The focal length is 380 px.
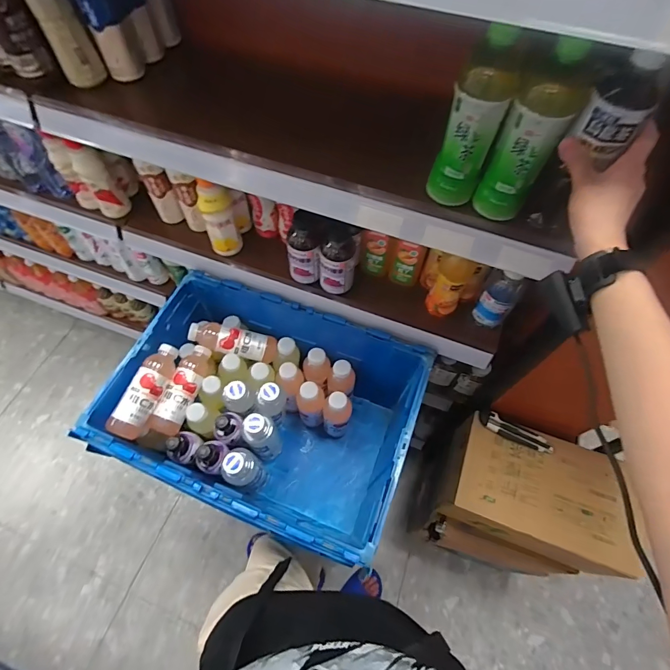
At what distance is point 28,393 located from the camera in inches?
60.61

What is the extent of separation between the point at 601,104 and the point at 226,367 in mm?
769

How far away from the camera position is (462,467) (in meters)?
0.803

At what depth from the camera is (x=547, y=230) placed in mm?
502

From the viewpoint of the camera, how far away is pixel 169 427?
80.2 cm

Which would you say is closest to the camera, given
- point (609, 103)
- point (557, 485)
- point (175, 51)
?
point (609, 103)

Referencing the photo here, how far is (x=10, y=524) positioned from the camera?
1.328 meters

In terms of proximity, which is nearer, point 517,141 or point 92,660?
point 517,141

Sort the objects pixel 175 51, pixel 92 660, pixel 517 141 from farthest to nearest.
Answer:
pixel 92 660
pixel 175 51
pixel 517 141

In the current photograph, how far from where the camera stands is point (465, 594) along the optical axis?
3.943 feet

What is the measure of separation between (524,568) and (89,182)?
1384mm

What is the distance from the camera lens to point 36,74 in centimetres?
65.3

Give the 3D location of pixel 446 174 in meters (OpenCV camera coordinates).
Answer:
(0.145, -0.208, 0.498)

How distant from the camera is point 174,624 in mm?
1176

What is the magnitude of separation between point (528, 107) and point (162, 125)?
2.219 ft

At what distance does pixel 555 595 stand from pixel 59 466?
172.3cm

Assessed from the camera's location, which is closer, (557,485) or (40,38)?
(40,38)

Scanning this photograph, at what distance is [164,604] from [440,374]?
3.664 ft

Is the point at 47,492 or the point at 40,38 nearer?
the point at 40,38

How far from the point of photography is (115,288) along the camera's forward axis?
4.413 ft

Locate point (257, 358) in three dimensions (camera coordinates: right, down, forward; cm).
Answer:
(-18.0, 5.4, 88.4)

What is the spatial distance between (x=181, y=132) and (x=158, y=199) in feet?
0.559

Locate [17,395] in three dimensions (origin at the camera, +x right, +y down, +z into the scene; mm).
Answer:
(-1268, 243, 1531)
